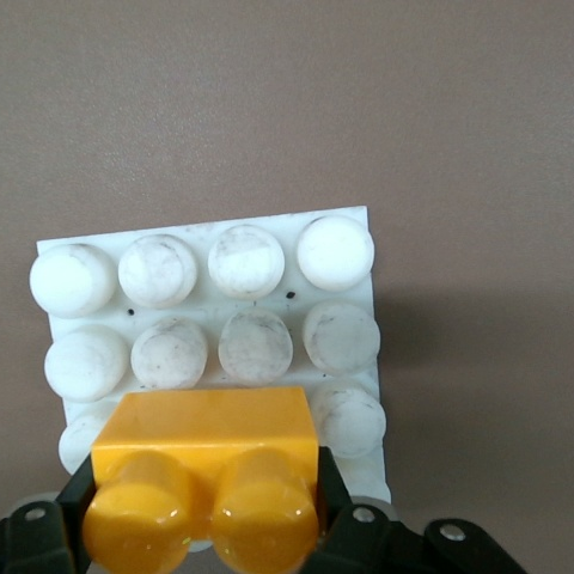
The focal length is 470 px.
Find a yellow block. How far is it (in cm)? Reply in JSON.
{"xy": [194, 465], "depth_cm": 12.1}
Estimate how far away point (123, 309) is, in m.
0.182
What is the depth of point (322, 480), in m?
0.131
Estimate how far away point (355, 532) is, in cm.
10.5
